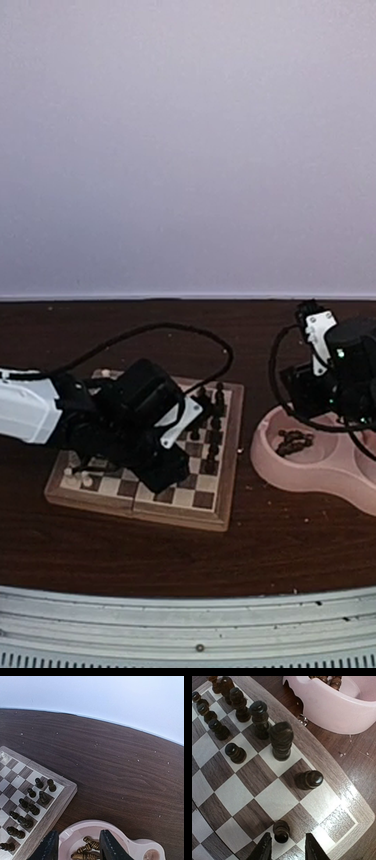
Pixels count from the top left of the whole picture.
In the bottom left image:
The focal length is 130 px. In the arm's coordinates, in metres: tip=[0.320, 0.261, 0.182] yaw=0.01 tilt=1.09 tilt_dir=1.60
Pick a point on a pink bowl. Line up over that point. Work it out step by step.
Pink bowl: at (74, 832)
Where the gripper would land: (82, 847)
Gap right in the image ≈ -0.013 m
Gap up in the image ≈ 0.025 m
Image right, in the arm's axes = (cos(yaw), sin(yaw)) = (cos(0.01), sin(0.01)) = (1.000, 0.010)
Image up, in the arm's axes = (-sin(yaw), cos(yaw)) = (-0.010, 1.000)
Move = gap right * image right + gap up * image up = -0.013 * (1.000, 0.010) + 0.025 * (-0.010, 1.000) = (-0.013, 0.025) m
Goal = tip + move = (0.320, 0.261) + (-0.013, 0.025) = (0.307, 0.286) m
Distance to move = sqrt((-0.013)^2 + 0.025^2) = 0.028 m
Already lined up (within 0.02 m)? 0.028 >= 0.02, so no
